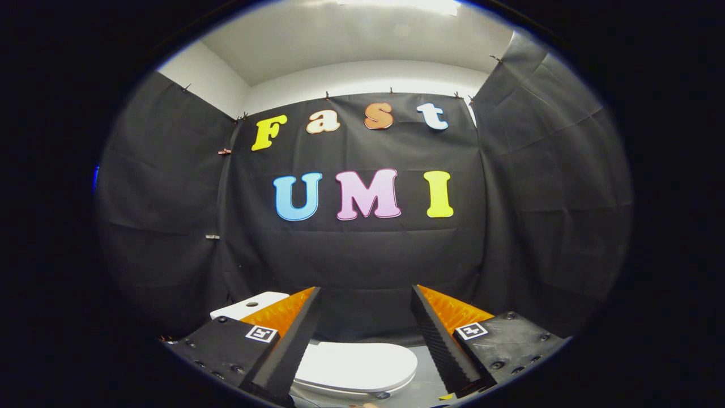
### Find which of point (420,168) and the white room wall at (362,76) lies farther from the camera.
The white room wall at (362,76) is farther.

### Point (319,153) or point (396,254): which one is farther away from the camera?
That would be point (319,153).

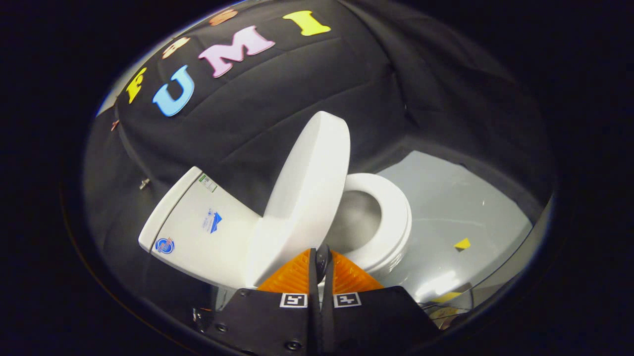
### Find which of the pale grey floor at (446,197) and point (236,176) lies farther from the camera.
Point (236,176) is farther.

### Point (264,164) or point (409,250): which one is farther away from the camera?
That would be point (264,164).

